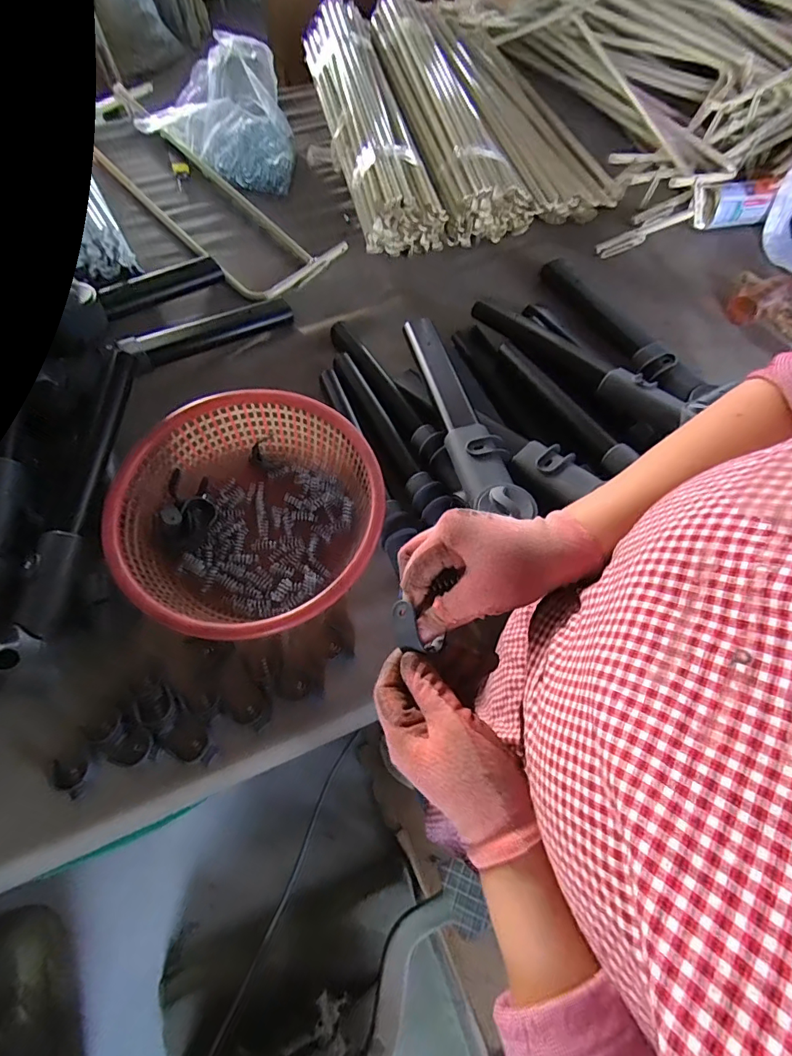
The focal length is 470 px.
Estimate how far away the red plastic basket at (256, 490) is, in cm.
55.7
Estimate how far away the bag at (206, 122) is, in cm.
87.9
